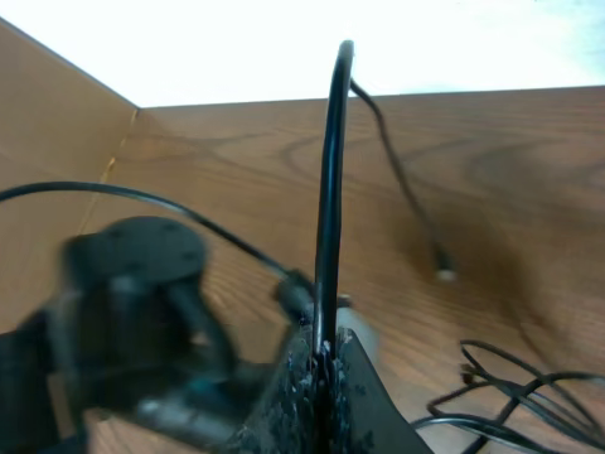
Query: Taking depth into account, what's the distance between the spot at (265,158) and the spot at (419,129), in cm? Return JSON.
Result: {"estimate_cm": 25.9}
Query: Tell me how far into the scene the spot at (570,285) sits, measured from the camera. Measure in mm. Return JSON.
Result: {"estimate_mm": 373}
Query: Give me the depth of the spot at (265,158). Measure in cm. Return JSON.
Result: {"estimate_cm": 67.3}
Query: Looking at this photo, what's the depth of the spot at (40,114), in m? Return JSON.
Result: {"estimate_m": 0.847}
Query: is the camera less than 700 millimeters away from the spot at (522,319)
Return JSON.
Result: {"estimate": true}
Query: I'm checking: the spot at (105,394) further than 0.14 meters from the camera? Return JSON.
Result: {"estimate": true}
